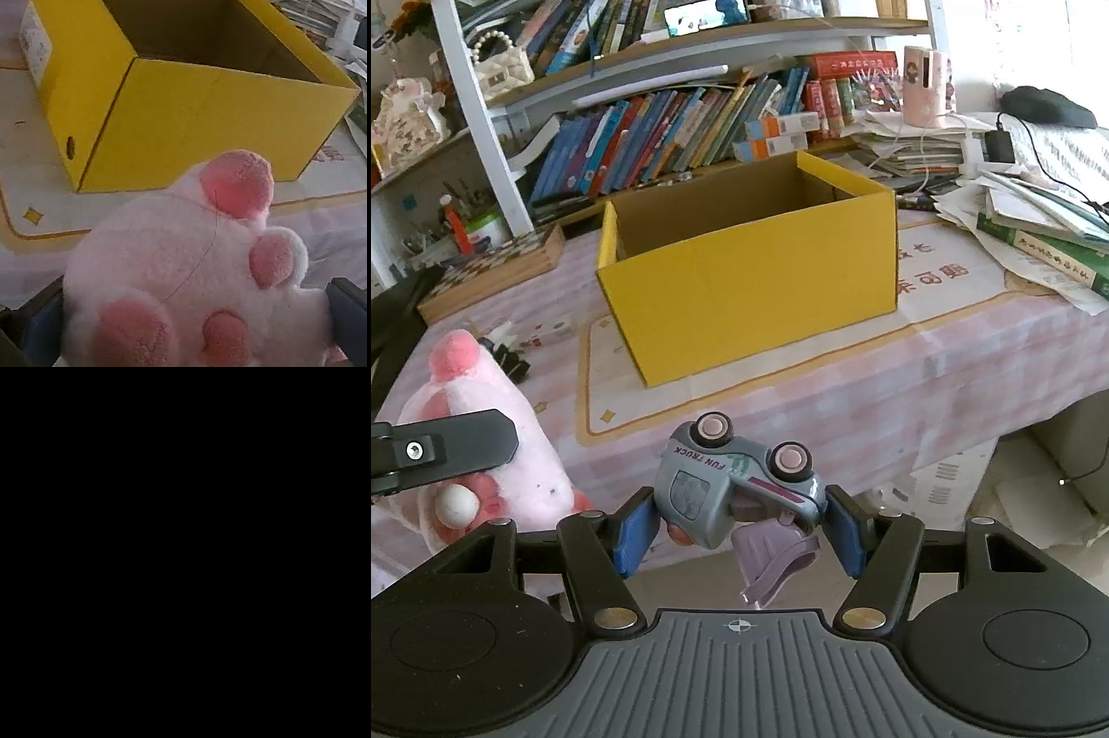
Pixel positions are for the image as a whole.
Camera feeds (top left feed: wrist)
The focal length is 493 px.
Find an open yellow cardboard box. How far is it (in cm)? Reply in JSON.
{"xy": [194, 87], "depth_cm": 31.8}
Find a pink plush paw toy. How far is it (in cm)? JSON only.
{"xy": [194, 297], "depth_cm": 12.1}
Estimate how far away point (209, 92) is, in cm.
32.7
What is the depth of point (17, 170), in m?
0.333
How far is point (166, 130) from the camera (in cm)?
33.8
